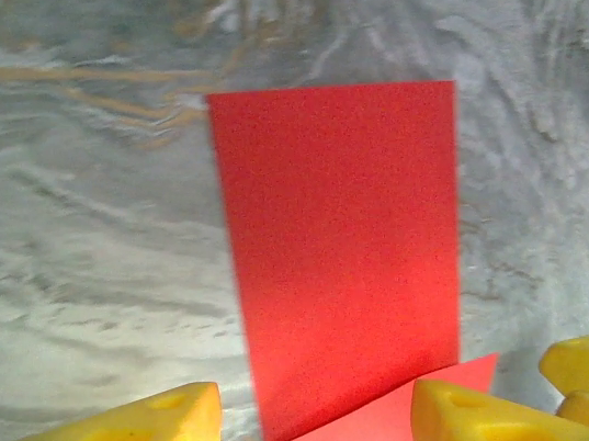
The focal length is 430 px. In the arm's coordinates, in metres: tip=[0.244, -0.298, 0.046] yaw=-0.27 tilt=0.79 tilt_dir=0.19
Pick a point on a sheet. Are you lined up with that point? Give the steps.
Sheet: at (336, 242)
Where the gripper would land if lowered vertically: (237, 362)
Gap right in the picture ≈ 0.035 m
Gap up in the picture ≈ 0.030 m
Picture right, in the arm's axes = (cos(yaw), sin(yaw)) = (cos(-0.27), sin(-0.27)) = (0.964, -0.267)
Picture up, in the arm's axes = (-sin(yaw), cos(yaw)) = (0.267, 0.964)
Move = gap right * picture right + gap up * picture up = 0.035 * (0.964, -0.267) + 0.030 * (0.267, 0.964) = (0.042, 0.020) m
Goal = tip + move = (0.244, -0.298) + (0.042, 0.020) = (0.286, -0.278) m
Distance to move = sqrt(0.042^2 + 0.020^2) = 0.047 m
Lined up (within 0.02 m)? 0.047 >= 0.02, so no
